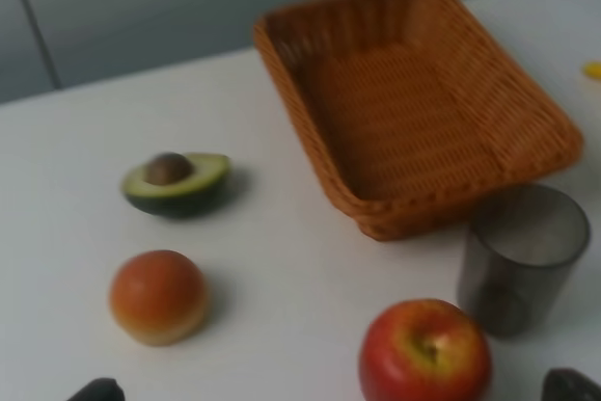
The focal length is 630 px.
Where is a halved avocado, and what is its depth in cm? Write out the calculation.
Pixel: (175, 181)
Endpoints: (121, 185), (223, 185)
Apparent span = 223 - 121 = 102 px
Physical span ≈ 8.1 cm
Distance from the camera = focal length × physical span / apparent span = 630 × 8.1 / 102 = 50.0 cm
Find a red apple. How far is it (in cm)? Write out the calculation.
Pixel: (425, 364)
Endpoints: (358, 367), (491, 367)
Apparent span = 491 - 358 = 133 px
Physical span ≈ 7.8 cm
Distance from the camera = focal length × physical span / apparent span = 630 × 7.8 / 133 = 36.9 cm
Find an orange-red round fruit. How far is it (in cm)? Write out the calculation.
Pixel: (159, 295)
Endpoints: (125, 263), (193, 331)
Apparent span = √((193 - 125)² + (331 - 263)²) = 96 px
Physical span ≈ 6.8 cm
Distance from the camera = focal length × physical span / apparent span = 630 × 6.8 / 96 = 44.6 cm
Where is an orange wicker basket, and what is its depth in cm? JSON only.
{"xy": [552, 128], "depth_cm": 49.4}
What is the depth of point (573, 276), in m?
0.48
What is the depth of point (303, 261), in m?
0.50
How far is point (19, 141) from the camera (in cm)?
60.6
